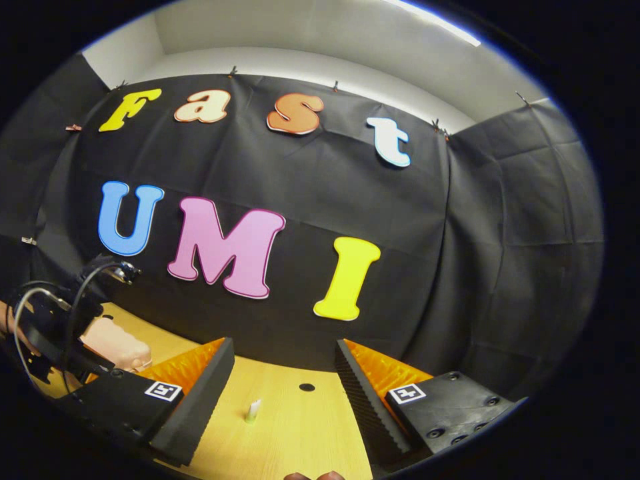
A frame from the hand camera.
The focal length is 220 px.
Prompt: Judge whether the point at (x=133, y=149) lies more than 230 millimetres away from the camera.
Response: Yes

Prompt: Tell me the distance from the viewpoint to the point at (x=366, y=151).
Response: Approximately 734 millimetres

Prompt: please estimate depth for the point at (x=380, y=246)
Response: Approximately 707 millimetres

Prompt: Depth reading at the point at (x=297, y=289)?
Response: Approximately 646 millimetres

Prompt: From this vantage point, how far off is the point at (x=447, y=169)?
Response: Approximately 842 millimetres

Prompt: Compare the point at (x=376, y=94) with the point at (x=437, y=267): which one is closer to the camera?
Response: The point at (x=437, y=267)

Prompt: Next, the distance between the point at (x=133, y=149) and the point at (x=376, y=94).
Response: Approximately 1222 millimetres

